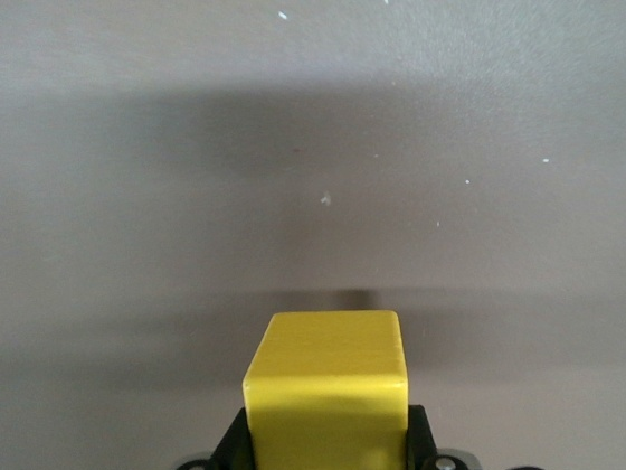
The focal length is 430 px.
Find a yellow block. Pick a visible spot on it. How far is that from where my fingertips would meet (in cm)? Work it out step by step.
Where the fingertips would meet: pixel (332, 428), depth ≈ 16.4 cm
Yellow block: pixel (326, 377), depth ≈ 13.4 cm
Ahead = object depth - fingertip depth = 13.4 - 16.4 = -3.0 cm
Right of the fingertips ≈ 0.0 cm
Down from the fingertips ≈ -2.7 cm
Straight-line distance = √(ahead² + right² + down²) = √((-3.0)² + 0.0² + (-2.7)²) = 4.0 cm
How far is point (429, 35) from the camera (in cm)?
15.8
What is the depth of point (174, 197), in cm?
18.7
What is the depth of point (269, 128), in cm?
17.4
